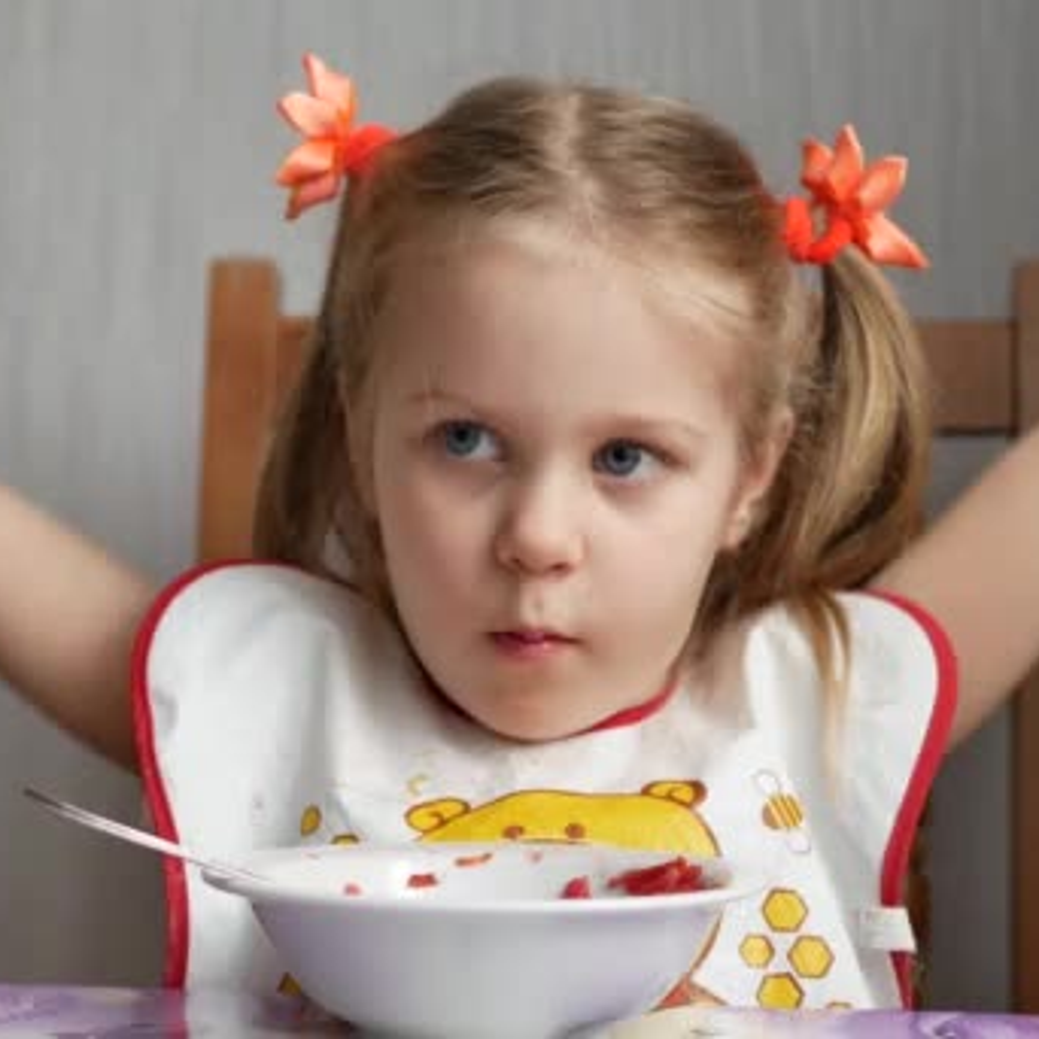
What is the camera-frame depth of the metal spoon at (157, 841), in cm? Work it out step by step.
Edge pixels: (24, 794), (262, 884)
True size across the line of sight ≈ 7.8 cm
Apparent size = √((262 − 24)² + (884 − 794)²) = 254 px
Focal length ≈ 1790 px
Distance from the camera = focal length × true size ÷ apparent size = 1790 × 7.8 ÷ 254 = 55.0 cm
